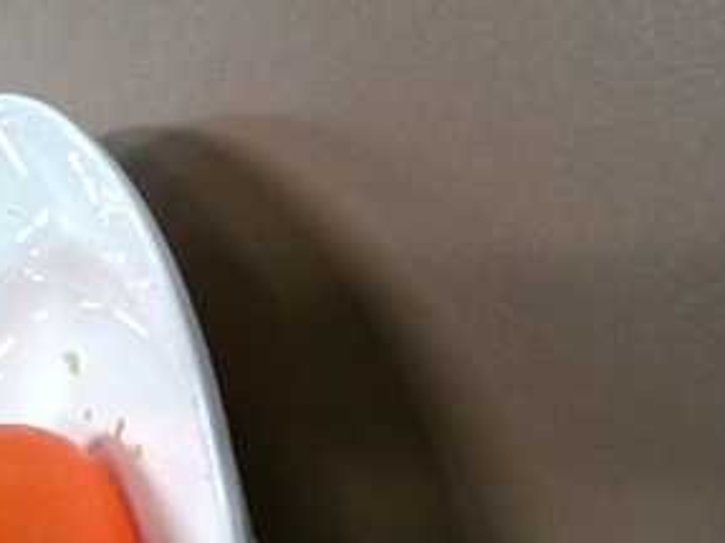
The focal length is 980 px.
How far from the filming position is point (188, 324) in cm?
14.7

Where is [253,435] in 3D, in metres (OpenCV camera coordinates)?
(-0.023, 0.034, 0.201)

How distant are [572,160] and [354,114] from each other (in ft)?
0.149

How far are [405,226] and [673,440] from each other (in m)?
0.056

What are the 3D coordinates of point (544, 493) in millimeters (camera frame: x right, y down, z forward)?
(28, 34, 150)

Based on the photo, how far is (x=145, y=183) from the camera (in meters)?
0.224

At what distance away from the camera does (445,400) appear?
16.2 centimetres

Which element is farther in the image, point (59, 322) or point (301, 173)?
point (59, 322)

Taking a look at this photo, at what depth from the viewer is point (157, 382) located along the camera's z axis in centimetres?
19.7

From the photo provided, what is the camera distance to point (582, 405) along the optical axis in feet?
0.470

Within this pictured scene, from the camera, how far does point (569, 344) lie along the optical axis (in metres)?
0.144

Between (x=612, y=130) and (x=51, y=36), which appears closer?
(x=612, y=130)

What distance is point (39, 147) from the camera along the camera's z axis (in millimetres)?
199

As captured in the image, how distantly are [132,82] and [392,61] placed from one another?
0.275 ft

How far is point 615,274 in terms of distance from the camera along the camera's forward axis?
0.450ft

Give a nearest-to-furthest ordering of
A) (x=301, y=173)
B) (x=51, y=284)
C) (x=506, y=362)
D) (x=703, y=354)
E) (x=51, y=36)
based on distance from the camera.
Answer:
(x=703, y=354), (x=506, y=362), (x=301, y=173), (x=51, y=284), (x=51, y=36)

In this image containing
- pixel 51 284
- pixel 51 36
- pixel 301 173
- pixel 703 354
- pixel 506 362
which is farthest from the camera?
pixel 51 36

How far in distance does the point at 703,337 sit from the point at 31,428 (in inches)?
5.53

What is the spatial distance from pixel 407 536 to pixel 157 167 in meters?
0.101

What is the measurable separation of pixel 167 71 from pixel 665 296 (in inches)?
4.91

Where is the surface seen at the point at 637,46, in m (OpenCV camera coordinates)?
(0.036, -0.030, 0.131)

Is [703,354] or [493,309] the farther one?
[493,309]

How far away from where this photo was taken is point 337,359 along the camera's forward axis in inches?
7.11
